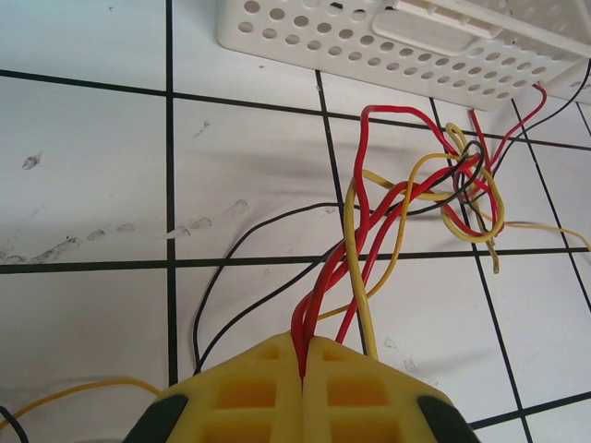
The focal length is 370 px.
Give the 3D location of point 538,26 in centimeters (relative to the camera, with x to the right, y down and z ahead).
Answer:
(19.1, -15.4, 28.1)

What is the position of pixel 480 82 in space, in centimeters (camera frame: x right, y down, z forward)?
(14.0, -10.5, 27.1)

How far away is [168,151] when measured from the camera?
19.7cm

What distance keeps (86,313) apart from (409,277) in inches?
6.89

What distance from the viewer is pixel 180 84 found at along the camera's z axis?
214mm

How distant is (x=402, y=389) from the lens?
6.6 cm

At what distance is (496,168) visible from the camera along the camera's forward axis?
0.291 metres

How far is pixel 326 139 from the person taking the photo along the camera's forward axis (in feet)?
0.783

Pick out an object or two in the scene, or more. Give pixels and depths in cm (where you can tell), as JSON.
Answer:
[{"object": "white basket", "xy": [397, 38], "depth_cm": 22.3}, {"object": "cables", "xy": [472, 185]}]

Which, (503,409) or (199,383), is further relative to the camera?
(503,409)

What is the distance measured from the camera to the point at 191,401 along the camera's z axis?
0.205 feet

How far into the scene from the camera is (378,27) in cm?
21.7

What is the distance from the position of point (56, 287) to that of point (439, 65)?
263 mm

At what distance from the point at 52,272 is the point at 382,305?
0.551 feet

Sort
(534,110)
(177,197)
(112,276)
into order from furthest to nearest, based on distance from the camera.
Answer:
(534,110) > (177,197) > (112,276)

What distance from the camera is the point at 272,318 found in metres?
0.186

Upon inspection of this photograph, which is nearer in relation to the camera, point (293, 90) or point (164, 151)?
point (164, 151)

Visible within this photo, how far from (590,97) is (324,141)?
1.035 ft
